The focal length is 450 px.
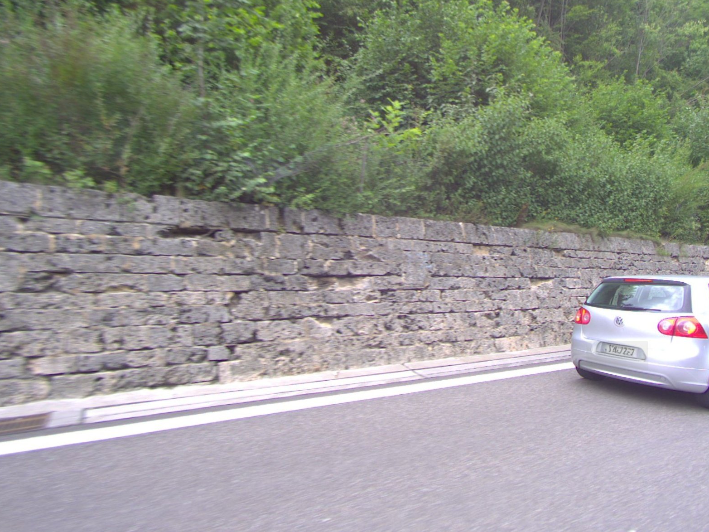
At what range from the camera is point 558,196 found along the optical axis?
30.8 feet

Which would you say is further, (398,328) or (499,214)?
(499,214)

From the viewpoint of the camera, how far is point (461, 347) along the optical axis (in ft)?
24.0

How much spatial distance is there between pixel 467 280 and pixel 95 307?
5.52 metres

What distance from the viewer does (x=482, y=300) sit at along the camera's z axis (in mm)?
7829

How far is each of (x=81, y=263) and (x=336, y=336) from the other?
3.17 m

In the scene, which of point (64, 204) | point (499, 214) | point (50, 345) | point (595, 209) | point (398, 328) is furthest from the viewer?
point (595, 209)

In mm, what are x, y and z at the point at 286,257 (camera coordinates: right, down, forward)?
(-928, -118, 6279)

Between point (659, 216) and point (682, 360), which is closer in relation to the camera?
point (682, 360)

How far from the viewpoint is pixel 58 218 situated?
204 inches

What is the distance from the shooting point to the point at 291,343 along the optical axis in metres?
6.03

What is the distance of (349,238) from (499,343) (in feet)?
10.9

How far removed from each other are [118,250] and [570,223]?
859cm

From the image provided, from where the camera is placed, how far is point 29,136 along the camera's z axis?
17.8 feet

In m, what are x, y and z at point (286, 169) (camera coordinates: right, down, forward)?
(-1.06, -1.46, 7.15)

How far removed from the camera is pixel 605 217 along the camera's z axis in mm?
10312

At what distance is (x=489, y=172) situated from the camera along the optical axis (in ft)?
27.3

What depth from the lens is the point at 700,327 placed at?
14.7 feet

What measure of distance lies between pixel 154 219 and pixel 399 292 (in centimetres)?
356

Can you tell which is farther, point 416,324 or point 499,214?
point 499,214

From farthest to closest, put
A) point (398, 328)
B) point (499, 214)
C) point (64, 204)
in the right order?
point (499, 214), point (398, 328), point (64, 204)

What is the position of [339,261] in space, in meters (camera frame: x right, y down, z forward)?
(-0.22, -0.07, 6.65)

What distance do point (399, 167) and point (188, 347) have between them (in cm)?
450
